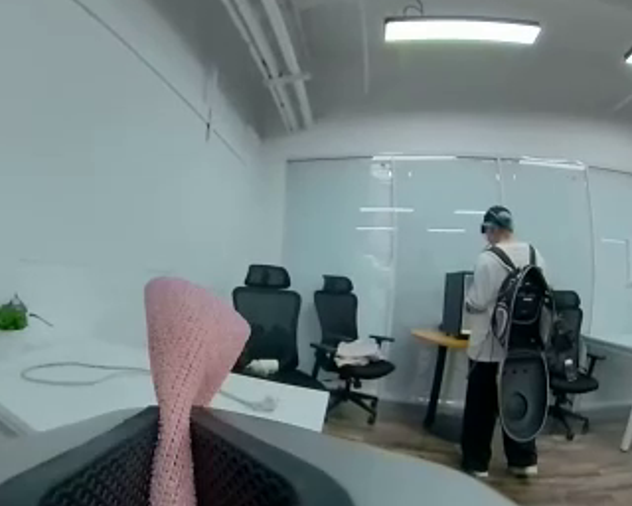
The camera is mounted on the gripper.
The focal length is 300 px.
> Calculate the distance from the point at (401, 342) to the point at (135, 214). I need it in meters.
2.74 meters or so.
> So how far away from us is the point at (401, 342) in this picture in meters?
The camera is 3.08 meters from the point at (401, 342).
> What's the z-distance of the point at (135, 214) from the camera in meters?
About 1.21 meters from the camera.
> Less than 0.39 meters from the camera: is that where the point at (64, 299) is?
No
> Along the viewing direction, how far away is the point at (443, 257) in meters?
3.12 meters or so.
